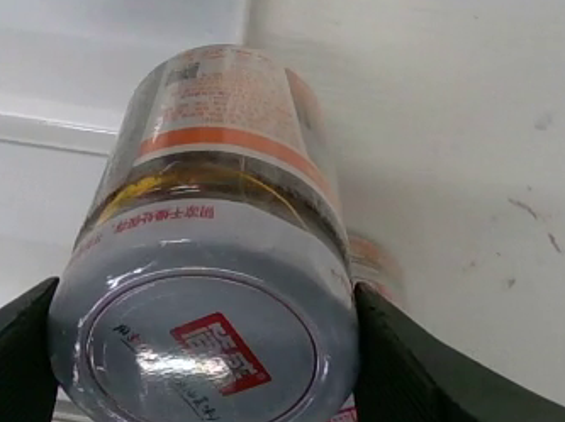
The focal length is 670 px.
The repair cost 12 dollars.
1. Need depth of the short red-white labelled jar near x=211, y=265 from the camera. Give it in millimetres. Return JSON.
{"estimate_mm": 115}
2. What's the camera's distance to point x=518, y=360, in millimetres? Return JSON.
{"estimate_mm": 327}
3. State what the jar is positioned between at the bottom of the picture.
The jar is between the two black gripper fingers.
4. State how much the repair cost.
12 dollars
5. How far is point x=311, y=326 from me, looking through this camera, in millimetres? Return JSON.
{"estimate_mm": 121}
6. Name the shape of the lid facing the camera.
Round
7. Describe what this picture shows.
A labelled jar with a greyish-white lid bearing a red square logo is held between black gripper fingers, above a pale, marked surface.
